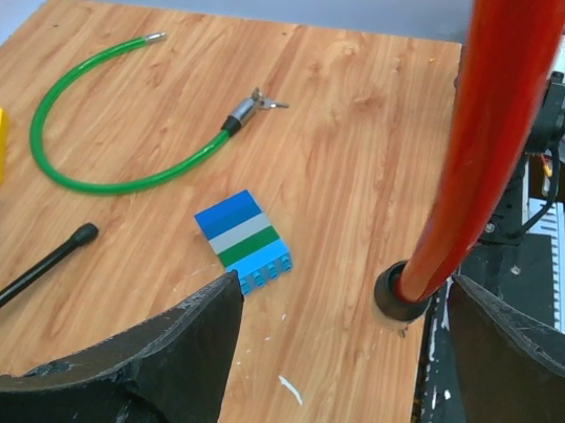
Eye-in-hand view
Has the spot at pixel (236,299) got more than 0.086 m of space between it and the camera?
Yes

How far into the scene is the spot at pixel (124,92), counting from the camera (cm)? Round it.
68

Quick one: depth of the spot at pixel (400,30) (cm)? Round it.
73

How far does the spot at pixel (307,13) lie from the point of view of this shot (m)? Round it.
0.77

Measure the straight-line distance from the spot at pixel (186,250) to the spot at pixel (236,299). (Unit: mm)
384

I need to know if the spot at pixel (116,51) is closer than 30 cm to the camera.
No

